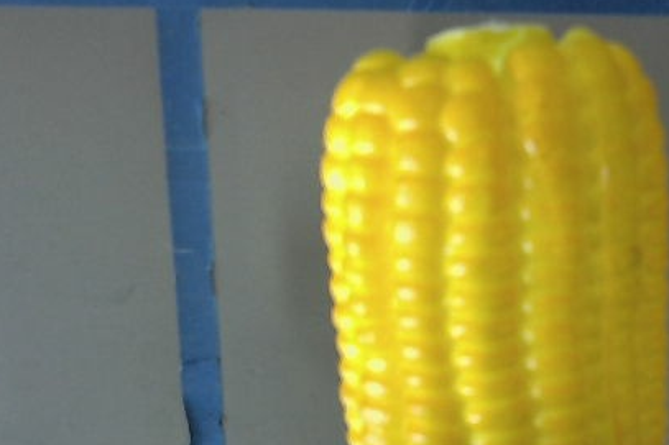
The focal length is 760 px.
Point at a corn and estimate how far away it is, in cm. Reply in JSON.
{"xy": [495, 194], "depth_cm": 9.2}
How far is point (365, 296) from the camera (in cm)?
10.1
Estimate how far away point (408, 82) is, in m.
0.095
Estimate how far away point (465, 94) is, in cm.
9.2
